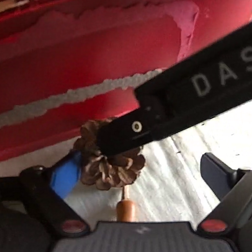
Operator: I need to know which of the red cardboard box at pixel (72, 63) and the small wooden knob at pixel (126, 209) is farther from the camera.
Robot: The small wooden knob.
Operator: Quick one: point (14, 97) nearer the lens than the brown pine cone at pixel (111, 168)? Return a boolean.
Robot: True
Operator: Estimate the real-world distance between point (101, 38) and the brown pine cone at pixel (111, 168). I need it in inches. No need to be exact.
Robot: 3 inches.
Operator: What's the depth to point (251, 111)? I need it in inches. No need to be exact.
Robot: 8 inches.
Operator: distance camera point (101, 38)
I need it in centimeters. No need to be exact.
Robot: 10 centimeters.
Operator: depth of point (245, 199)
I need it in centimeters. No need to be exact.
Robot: 7 centimeters.
